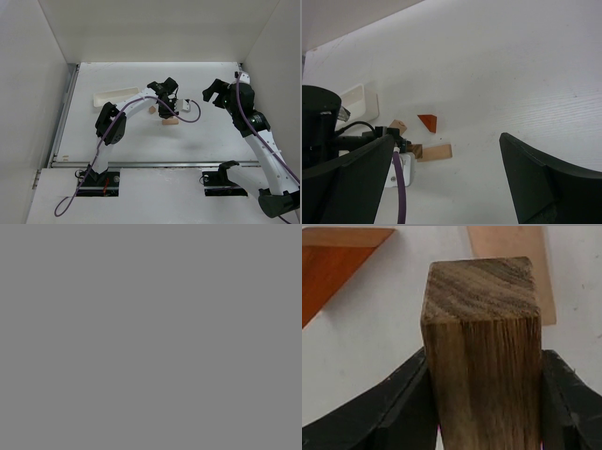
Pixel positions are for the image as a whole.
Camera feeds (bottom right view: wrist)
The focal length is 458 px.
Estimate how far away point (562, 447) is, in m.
0.079
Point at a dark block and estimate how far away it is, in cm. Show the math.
Position in the image: (482, 356)
Edges: (429, 368), (541, 359)
Size in the image = √((541 - 429)² + (368 - 359)²) = 112 px
Actual size ≈ 2.8 cm
Distance = focal length × actual size / size in the image = 458 × 2.8 / 112 = 11.4 cm
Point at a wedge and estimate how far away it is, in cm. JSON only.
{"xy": [325, 266], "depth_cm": 18.2}
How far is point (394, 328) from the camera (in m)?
0.225
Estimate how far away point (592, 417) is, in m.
0.087
